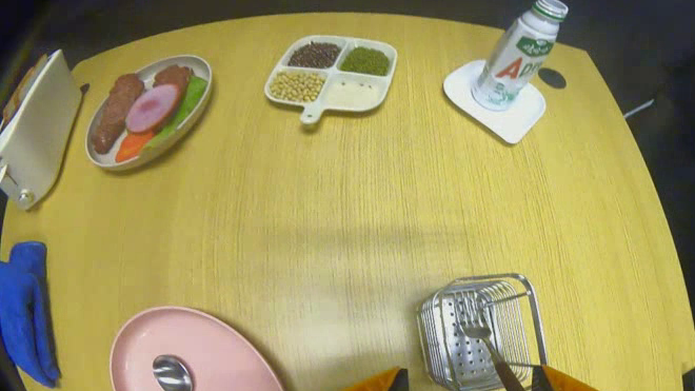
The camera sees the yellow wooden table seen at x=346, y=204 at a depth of 36 cm.
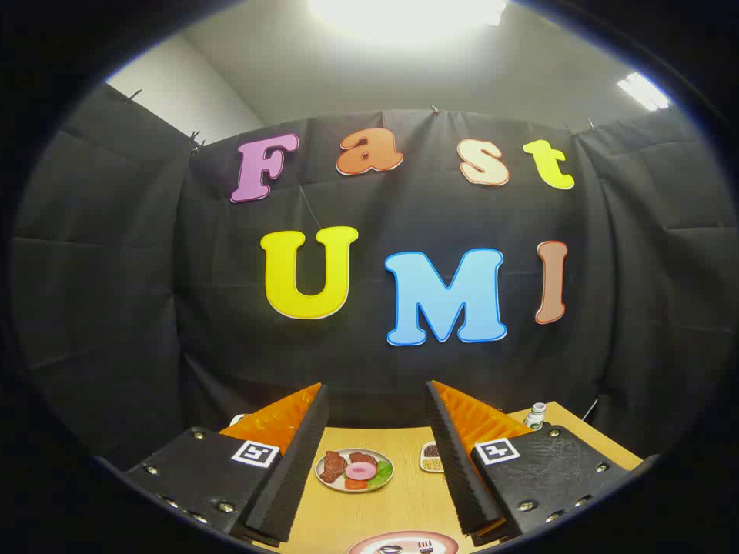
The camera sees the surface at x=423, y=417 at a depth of 67 cm.
